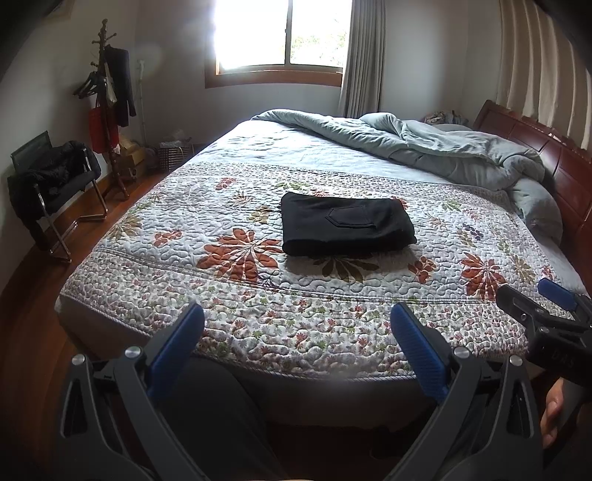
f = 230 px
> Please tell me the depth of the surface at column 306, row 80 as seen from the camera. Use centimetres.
178.4
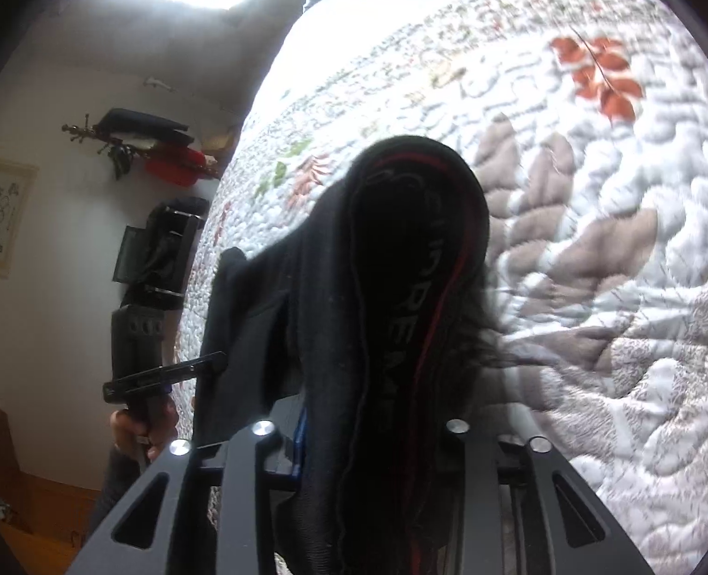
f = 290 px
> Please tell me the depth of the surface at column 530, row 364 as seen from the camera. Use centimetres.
8.5
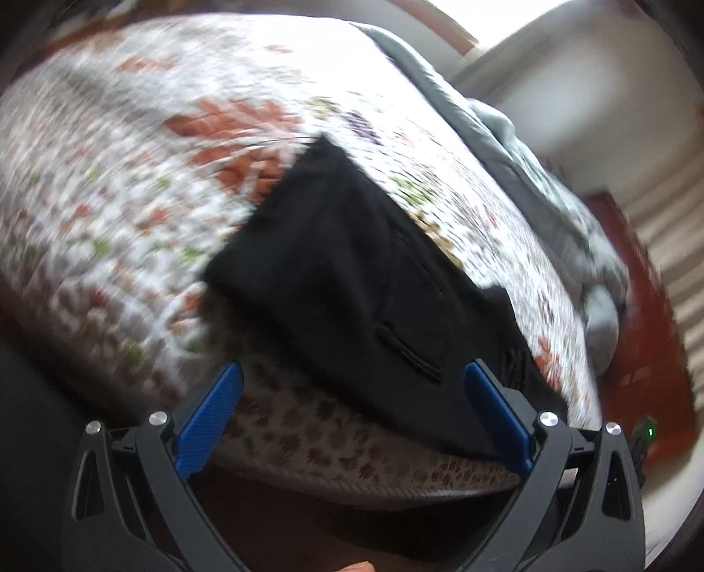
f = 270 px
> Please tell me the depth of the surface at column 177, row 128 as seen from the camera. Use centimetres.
16.1
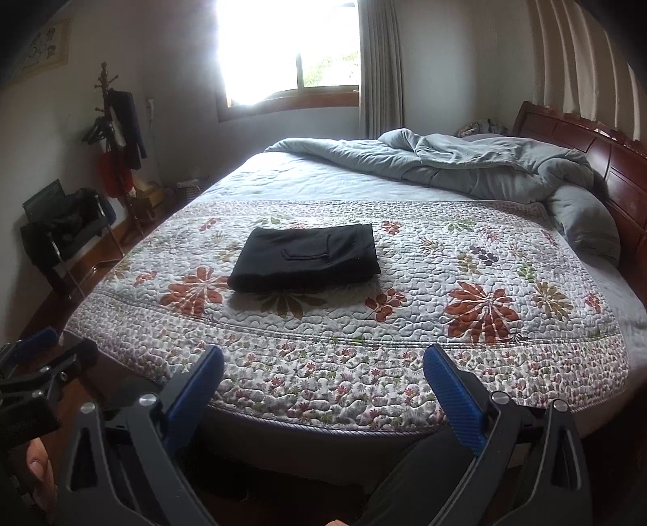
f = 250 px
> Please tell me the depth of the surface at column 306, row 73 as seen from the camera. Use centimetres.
171.9
